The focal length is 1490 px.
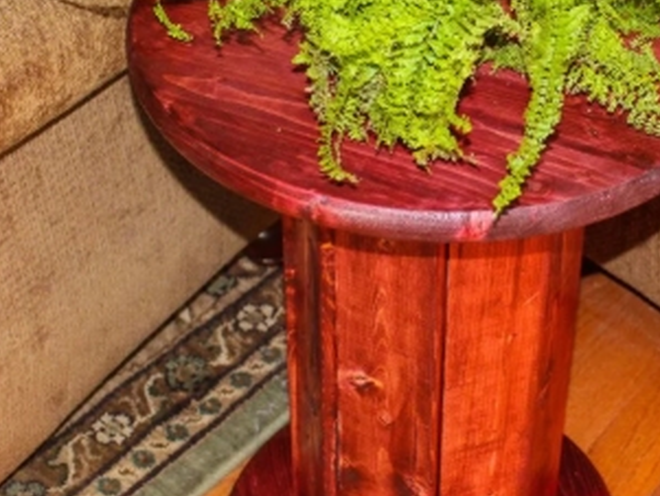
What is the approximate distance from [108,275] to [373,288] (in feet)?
1.57

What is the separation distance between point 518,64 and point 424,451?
1.33 feet

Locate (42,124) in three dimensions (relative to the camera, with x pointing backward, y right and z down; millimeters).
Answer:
(-1403, -261, -114)

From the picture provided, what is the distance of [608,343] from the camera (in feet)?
6.31

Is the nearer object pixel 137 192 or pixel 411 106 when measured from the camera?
pixel 411 106

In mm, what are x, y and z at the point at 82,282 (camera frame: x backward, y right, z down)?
(-1630, -262, 36)

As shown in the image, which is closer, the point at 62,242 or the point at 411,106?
the point at 411,106

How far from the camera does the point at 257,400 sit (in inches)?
73.6

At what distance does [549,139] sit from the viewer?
111cm

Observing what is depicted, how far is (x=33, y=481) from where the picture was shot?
1781 mm

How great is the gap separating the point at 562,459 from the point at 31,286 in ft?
2.06

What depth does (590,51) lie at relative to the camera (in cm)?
106

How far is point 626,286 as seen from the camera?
199cm

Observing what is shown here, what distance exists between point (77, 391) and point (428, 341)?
0.57 meters

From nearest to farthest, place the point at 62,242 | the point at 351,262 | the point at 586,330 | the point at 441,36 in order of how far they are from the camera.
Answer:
1. the point at 441,36
2. the point at 351,262
3. the point at 62,242
4. the point at 586,330

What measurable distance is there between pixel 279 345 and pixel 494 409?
0.59 m

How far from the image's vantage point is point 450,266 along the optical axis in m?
1.25

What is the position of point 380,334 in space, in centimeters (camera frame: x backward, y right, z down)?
(-131, 4, 8)

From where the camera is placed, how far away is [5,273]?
4.98 ft

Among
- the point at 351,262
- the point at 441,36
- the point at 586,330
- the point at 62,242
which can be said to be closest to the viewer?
the point at 441,36

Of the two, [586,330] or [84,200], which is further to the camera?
[586,330]

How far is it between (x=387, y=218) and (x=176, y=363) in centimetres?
90

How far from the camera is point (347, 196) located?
3.48ft
